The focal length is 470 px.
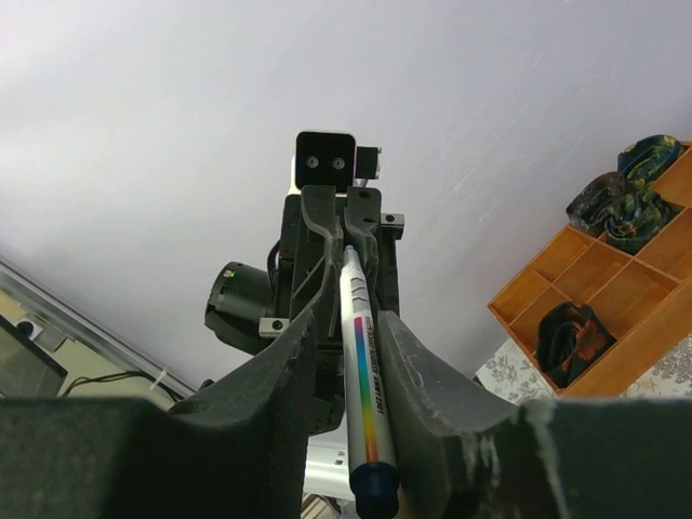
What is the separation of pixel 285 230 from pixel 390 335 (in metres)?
0.182

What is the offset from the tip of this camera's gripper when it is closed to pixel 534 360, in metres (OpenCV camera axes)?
(0.229, 0.103, 0.413)

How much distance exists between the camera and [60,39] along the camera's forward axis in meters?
0.621

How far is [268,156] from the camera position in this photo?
67.8 cm

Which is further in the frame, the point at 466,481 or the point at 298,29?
the point at 298,29

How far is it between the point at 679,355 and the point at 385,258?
38.3 centimetres

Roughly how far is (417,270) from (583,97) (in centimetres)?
35.5

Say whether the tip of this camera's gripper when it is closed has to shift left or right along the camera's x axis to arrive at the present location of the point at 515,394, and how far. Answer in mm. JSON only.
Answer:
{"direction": "right", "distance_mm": 230}

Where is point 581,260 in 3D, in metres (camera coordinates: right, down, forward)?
(0.319, 0.001, 0.628)

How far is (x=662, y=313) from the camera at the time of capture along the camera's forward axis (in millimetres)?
473

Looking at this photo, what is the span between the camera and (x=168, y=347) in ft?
2.428

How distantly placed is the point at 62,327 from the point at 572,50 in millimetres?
859

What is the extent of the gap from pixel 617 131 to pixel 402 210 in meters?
0.349

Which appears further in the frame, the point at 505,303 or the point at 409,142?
the point at 505,303

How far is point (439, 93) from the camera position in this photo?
2.205ft

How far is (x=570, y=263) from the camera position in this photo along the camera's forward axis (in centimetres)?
68.4

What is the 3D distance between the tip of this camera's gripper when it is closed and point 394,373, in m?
0.054

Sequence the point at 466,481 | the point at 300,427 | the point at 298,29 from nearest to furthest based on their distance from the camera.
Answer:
the point at 466,481 < the point at 300,427 < the point at 298,29

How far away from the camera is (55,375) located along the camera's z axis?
0.568 meters

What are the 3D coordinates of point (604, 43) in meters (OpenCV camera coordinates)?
(0.376, -0.313, 0.671)

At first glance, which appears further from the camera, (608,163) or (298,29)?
(608,163)

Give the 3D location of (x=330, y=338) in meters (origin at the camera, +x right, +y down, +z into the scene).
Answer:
(-0.008, 0.041, 0.243)

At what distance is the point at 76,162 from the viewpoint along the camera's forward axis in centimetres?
66.4

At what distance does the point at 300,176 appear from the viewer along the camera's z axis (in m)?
0.322

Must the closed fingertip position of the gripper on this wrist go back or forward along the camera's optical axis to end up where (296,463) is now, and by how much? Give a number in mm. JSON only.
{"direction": "back", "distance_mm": 60}

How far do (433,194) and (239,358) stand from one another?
0.402 meters

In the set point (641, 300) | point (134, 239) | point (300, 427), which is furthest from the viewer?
point (134, 239)
